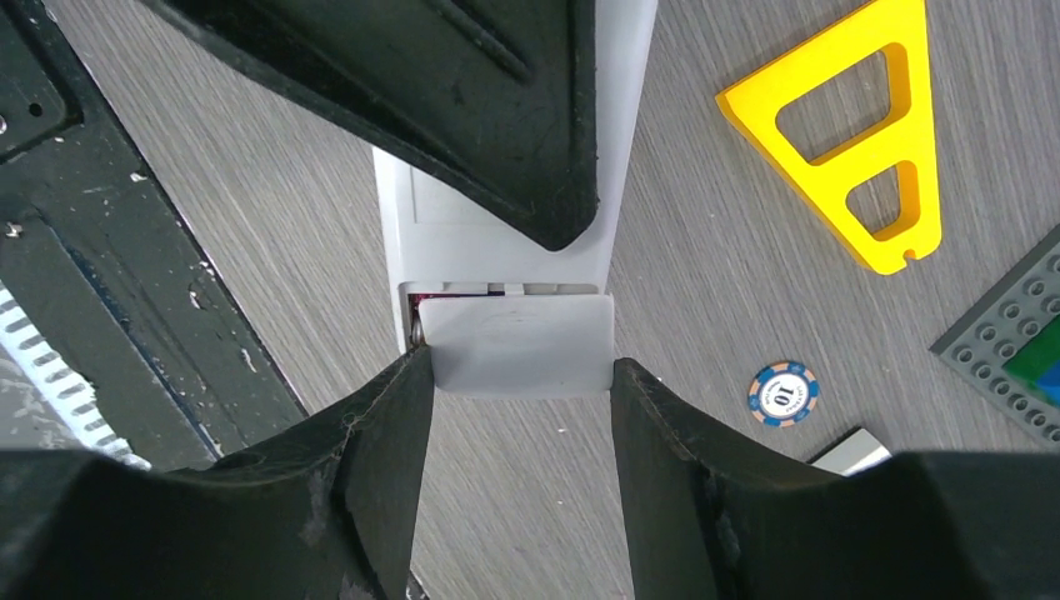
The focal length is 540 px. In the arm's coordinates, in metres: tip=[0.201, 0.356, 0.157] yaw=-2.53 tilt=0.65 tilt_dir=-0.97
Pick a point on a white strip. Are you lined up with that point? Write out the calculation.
White strip: pixel (68, 393)
Where the gripper would land if it went straight down: (522, 362)
Error right in the image ≈ -0.259 m
Error up in the image ≈ -0.071 m
Image right, in the arm's axes = (cos(yaw), sin(yaw)) = (cos(-2.53), sin(-2.53)) = (-0.819, -0.574)
Image up, in the arm's axes = (-sin(yaw), cos(yaw)) = (0.574, -0.819)
Move = error right × image right + error up × image up = -0.259 × (-0.819, -0.574) + (-0.071) × (0.574, -0.819) = (0.171, 0.207) m
Target = tip + move = (0.201, 0.356) + (0.171, 0.207) = (0.372, 0.563) m
Length of the move = √(0.171² + 0.207²) = 0.268 m
Lined up (within 0.02 m)? 0.268 ≥ 0.02, so no
